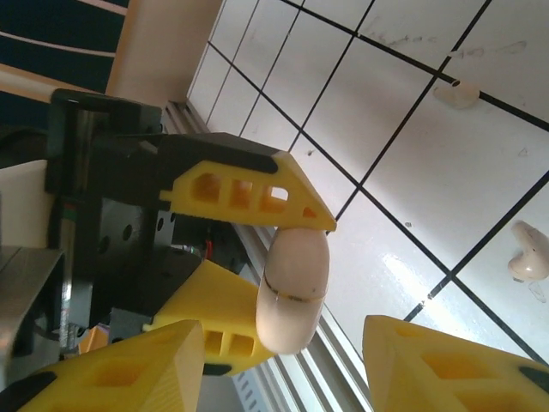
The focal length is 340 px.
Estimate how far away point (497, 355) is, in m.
0.07
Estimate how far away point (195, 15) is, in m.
0.58
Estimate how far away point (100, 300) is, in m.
0.12
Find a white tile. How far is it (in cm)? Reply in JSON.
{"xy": [374, 87], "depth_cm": 28.2}
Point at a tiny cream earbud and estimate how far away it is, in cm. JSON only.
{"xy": [530, 265], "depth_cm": 18.6}
